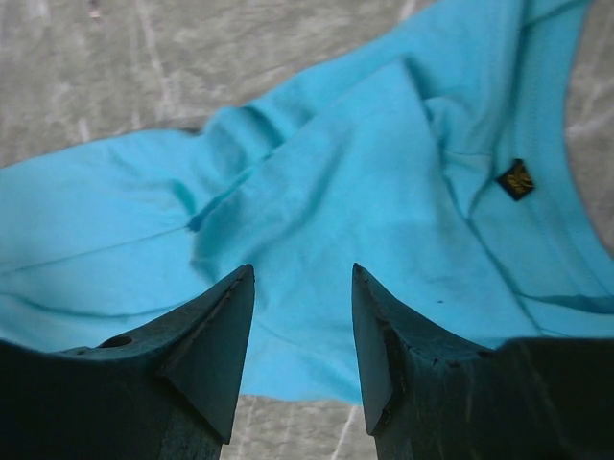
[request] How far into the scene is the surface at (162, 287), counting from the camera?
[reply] About 31.5 cm.
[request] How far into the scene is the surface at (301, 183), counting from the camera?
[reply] About 23.0 cm.
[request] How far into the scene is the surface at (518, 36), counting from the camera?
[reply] About 17.5 cm.
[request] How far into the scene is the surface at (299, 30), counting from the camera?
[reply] About 22.9 cm.
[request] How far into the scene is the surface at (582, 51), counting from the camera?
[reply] About 17.8 cm.
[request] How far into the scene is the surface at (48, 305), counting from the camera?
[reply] About 38.6 cm.
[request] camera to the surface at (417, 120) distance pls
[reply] About 19.2 cm.
